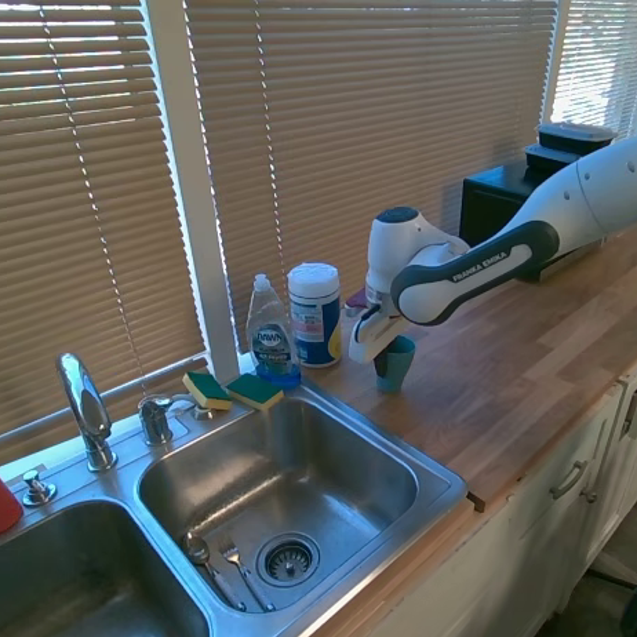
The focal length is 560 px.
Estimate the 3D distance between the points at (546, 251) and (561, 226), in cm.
3.7
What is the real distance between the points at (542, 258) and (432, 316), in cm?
17.7
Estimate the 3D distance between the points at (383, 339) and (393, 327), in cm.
3.3
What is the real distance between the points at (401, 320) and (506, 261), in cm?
32.0
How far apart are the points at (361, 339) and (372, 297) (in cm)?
7.7
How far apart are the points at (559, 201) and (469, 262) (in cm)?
13.9
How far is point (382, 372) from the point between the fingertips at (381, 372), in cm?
1.7
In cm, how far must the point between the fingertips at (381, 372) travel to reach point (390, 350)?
6.0
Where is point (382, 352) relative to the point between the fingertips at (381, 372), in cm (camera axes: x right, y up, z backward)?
0.0, 4.4, 6.2
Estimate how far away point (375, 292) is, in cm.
95.0
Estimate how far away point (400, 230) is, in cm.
87.3
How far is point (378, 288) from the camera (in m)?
0.94
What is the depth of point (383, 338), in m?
1.00
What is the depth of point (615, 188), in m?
0.69
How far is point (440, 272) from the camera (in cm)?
79.5
